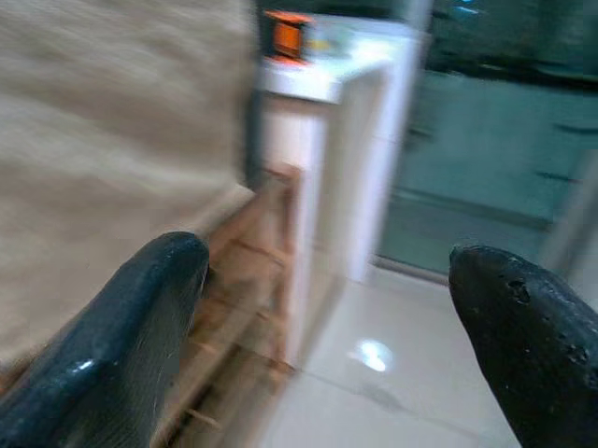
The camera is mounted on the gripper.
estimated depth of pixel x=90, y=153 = 27 centimeters.
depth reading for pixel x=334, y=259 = 102 centimeters.
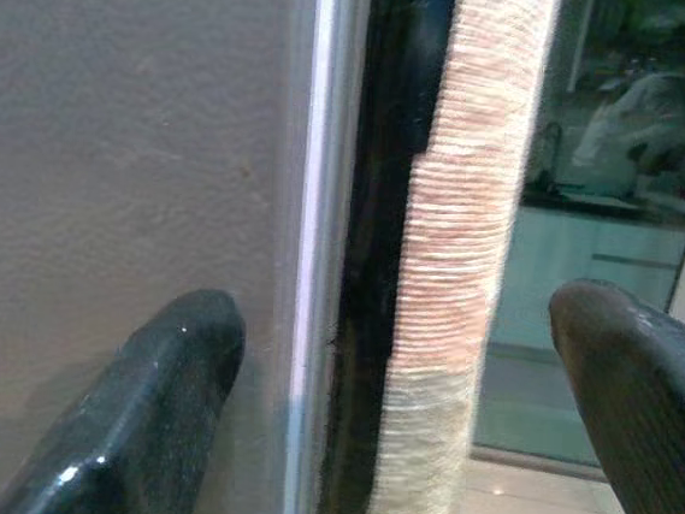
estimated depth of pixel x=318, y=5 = 9 centimeters.
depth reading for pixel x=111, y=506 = 6 centimeters.
